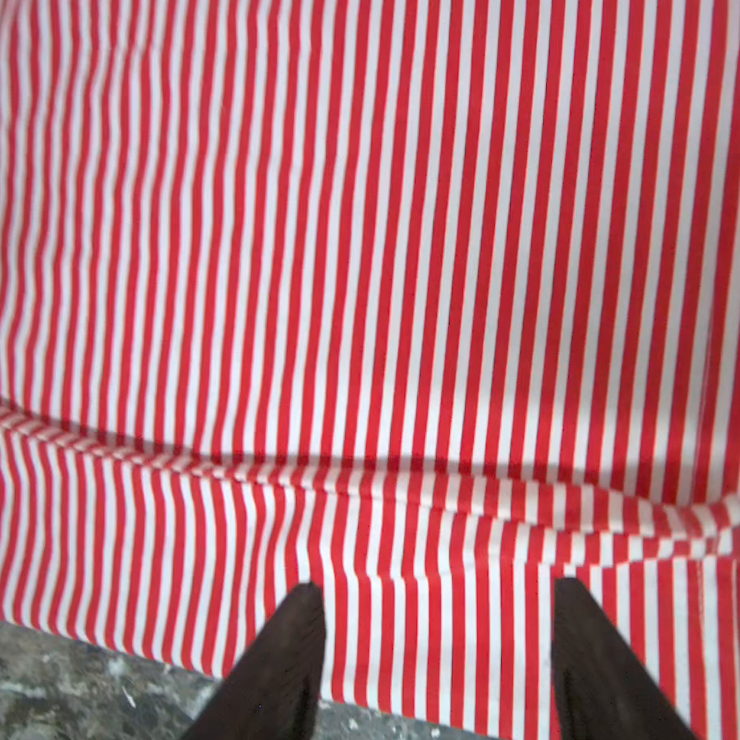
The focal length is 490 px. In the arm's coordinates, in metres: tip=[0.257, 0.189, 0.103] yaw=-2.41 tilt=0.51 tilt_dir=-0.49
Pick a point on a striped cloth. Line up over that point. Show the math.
Striped cloth: at (267, 229)
Where the gripper would land: (478, 476)
Gap right in the image ≈ -0.086 m
Gap up in the image ≈ 0.090 m
Image right, in the arm's axes = (cos(yaw), sin(yaw)) = (cos(-2.41), sin(-2.41)) = (-0.744, -0.668)
Image up, in the arm's axes = (-sin(yaw), cos(yaw)) = (0.668, -0.744)
Move = gap right × image right + gap up × image up = -0.086 × (-0.744, -0.668) + 0.090 × (0.668, -0.744) = (0.124, -0.010) m
Target = tip + move = (0.257, 0.189) + (0.124, -0.010) = (0.381, 0.179) m
Length of the move = √(0.124² + (-0.010)²) = 0.124 m
Already lined up (within 0.02 m)? 0.124 ≥ 0.02, so no
